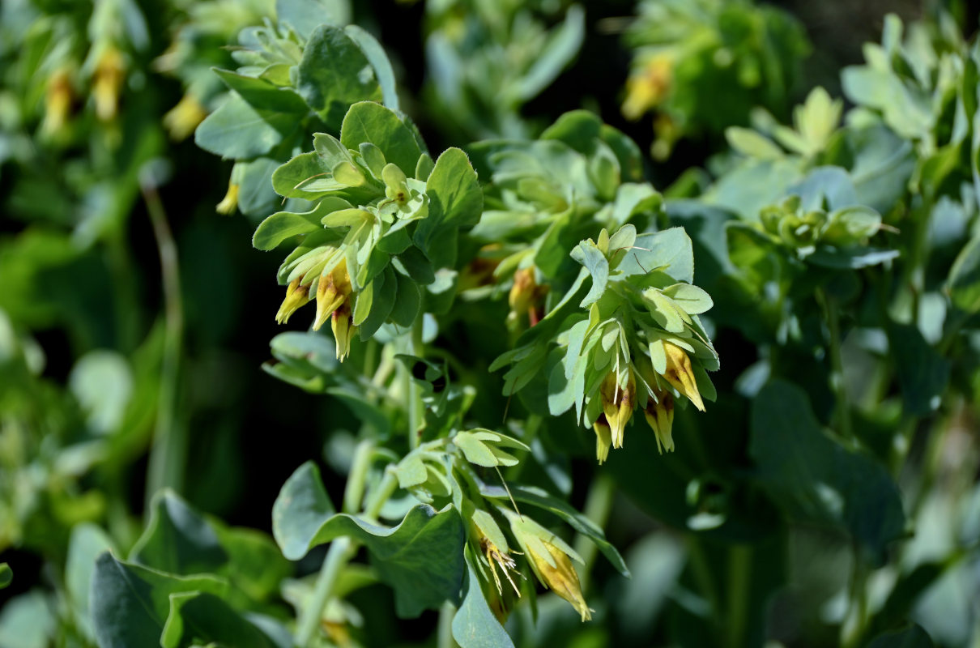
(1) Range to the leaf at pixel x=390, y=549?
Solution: Approximately 29.7 cm.
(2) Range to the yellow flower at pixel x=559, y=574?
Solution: Approximately 28.3 cm.
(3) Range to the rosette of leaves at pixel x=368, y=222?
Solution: Approximately 27.7 cm.
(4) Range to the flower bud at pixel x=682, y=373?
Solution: Approximately 26.7 cm.
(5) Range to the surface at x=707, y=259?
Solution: Approximately 33.4 cm.
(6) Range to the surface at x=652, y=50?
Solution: Approximately 43.2 cm.
